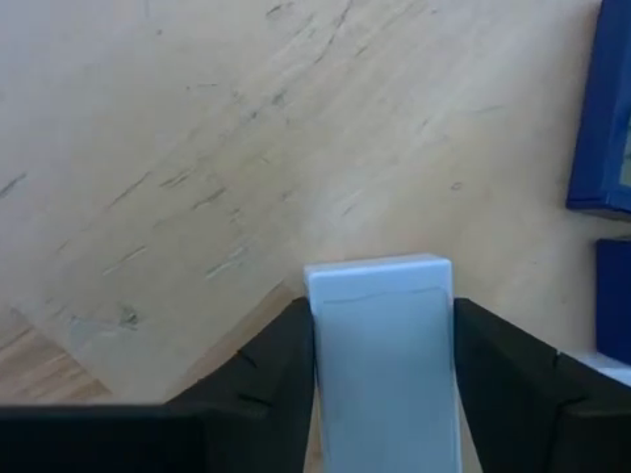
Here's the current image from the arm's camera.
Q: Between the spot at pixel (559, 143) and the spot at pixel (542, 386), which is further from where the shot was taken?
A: spot at pixel (559, 143)
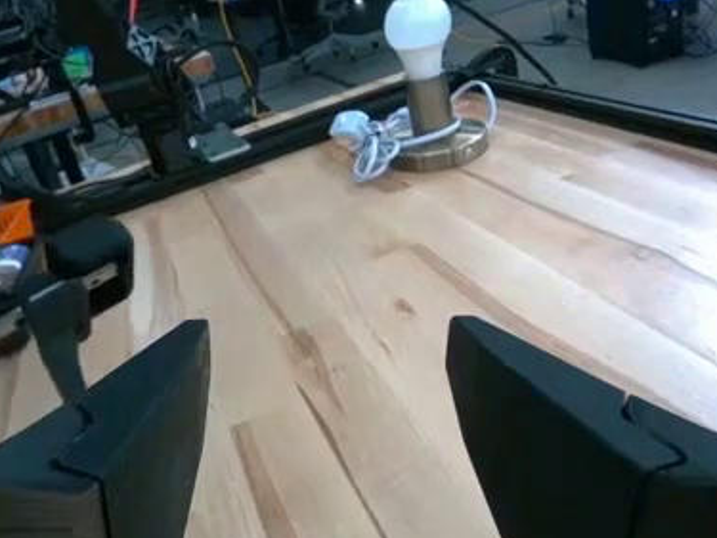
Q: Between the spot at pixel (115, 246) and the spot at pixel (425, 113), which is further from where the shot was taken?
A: spot at pixel (425, 113)
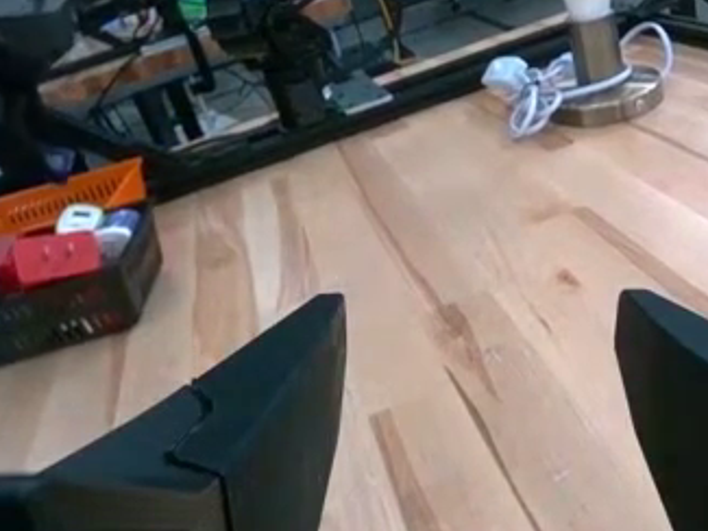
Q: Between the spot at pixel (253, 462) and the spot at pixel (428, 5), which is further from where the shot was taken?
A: spot at pixel (428, 5)
